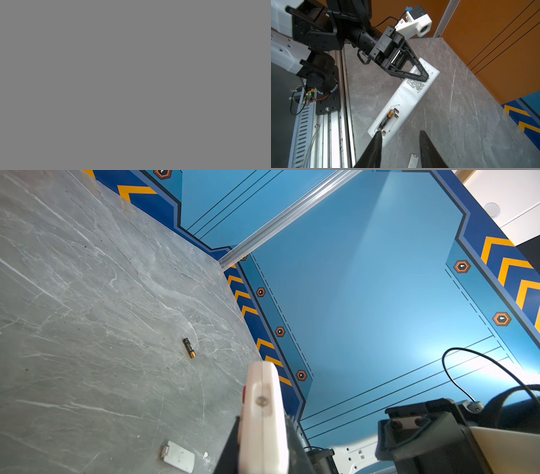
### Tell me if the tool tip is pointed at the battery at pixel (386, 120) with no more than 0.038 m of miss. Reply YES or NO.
NO

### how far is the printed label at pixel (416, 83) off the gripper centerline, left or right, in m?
0.030 to the right

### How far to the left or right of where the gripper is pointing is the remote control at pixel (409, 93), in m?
0.016 to the right

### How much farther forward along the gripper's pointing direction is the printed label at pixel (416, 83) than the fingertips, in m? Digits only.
0.102

